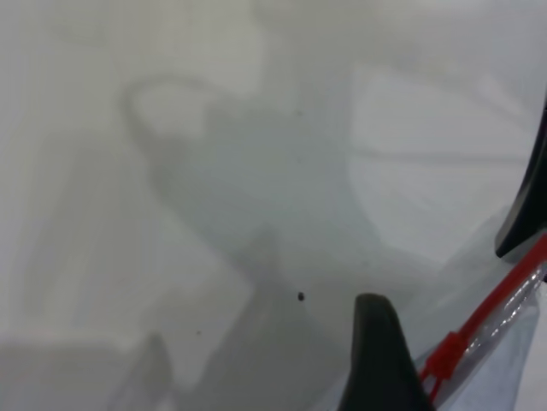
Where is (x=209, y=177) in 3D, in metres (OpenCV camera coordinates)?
(-0.040, -0.020, 0.299)

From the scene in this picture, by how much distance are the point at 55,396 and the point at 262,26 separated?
251 mm

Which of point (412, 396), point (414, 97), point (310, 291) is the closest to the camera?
point (412, 396)

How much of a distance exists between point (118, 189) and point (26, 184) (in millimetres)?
43

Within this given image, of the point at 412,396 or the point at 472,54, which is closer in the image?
the point at 412,396

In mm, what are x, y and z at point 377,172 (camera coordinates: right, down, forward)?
(65, -26, 350)

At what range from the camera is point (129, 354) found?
0.827 ft

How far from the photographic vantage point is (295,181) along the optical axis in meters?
0.32

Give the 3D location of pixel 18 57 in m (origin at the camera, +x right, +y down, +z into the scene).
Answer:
(-0.135, -0.080, 0.274)

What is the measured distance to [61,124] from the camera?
272mm

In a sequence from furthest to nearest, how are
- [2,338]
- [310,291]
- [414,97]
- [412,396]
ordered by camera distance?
[414,97] → [310,291] → [2,338] → [412,396]

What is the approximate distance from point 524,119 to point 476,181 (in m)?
0.09

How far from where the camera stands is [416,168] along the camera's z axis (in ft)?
1.19

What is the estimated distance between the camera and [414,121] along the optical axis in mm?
377

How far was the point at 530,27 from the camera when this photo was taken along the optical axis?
46.8cm

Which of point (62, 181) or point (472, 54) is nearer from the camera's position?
point (62, 181)

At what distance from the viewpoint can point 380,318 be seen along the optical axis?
0.363 feet

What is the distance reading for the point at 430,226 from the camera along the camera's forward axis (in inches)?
13.80

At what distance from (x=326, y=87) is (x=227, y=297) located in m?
0.16

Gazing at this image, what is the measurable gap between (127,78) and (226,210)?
0.09 meters

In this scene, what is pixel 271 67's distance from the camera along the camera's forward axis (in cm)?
34.2

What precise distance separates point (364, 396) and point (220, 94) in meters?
0.26

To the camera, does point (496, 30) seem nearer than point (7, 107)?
No
